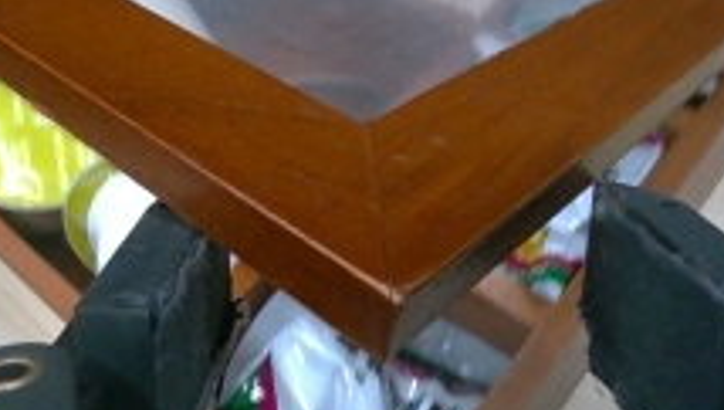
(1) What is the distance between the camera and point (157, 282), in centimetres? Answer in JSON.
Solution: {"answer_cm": 7.3}
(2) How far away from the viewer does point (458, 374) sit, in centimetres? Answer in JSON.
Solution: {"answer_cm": 16.6}
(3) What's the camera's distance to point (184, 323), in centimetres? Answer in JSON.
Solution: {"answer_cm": 7.7}
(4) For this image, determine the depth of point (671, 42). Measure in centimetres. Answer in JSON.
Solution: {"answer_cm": 14.5}
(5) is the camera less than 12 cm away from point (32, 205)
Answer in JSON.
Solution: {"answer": false}
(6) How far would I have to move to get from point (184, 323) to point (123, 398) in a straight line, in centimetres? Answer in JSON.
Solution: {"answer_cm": 1.0}
